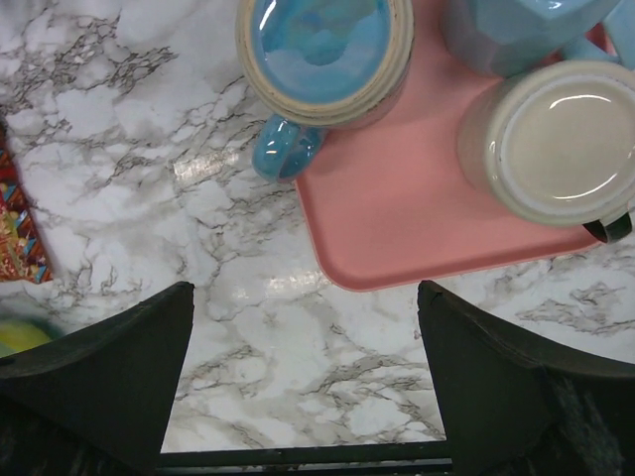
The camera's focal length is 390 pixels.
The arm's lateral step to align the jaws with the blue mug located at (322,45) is 0.3 inches to the right.
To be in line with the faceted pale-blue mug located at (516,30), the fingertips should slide 3.8 inches to the right.
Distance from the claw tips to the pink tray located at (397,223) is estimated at 6.8 inches.
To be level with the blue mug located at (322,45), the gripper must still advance 3.9 inches.
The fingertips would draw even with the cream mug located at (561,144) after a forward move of 3.1 inches.
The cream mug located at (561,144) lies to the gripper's right.
